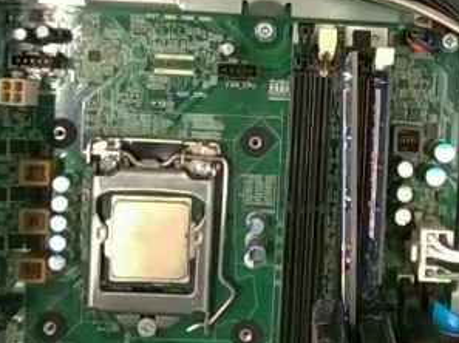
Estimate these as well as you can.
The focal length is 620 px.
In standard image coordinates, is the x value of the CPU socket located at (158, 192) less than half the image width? yes
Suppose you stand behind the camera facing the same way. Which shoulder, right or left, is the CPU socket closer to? left
